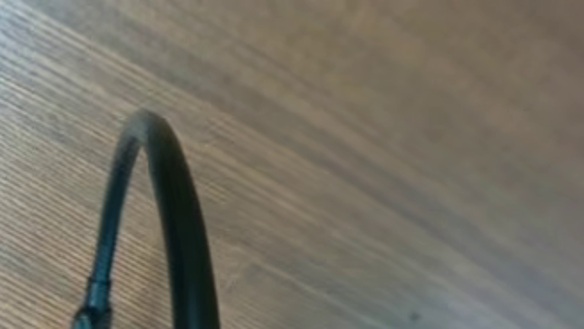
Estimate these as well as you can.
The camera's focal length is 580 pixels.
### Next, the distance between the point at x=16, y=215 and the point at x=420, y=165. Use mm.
About 166 mm.

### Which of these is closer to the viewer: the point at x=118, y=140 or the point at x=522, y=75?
The point at x=118, y=140 sits closer.

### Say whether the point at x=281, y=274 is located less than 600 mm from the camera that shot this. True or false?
true

